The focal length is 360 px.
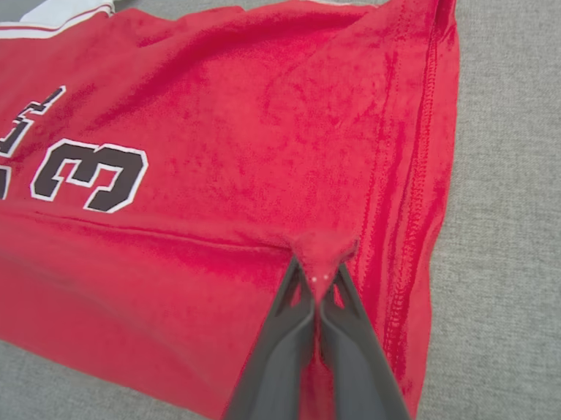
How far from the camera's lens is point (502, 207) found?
15.0cm

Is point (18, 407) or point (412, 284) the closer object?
point (412, 284)

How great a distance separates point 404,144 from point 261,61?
4.06 inches

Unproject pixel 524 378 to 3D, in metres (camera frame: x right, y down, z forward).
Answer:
(0.089, 0.062, 0.121)

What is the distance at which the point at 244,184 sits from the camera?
7.28 inches

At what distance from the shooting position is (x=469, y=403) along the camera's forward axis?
0.12 metres

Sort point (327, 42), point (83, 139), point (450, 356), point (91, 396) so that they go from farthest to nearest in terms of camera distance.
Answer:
point (83, 139), point (327, 42), point (91, 396), point (450, 356)

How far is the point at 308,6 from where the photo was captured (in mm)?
215

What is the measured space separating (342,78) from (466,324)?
0.450 ft

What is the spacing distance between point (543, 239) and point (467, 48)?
116 mm

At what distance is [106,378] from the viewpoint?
0.17 metres

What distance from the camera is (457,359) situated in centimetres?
13.0

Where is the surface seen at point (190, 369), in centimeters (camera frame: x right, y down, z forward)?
(-3.9, 6.9, 15.3)

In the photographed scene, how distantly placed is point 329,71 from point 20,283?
203 millimetres

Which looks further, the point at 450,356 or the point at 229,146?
the point at 229,146

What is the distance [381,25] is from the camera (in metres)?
0.20

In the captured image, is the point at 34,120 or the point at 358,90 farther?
the point at 34,120

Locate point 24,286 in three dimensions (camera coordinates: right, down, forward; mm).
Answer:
(-138, 42, 197)

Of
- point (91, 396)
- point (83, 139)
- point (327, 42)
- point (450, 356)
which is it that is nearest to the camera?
point (450, 356)

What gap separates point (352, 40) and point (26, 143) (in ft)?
0.70

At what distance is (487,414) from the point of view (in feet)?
0.40

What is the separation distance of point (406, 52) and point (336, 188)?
3.42 inches

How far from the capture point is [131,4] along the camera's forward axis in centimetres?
32.1
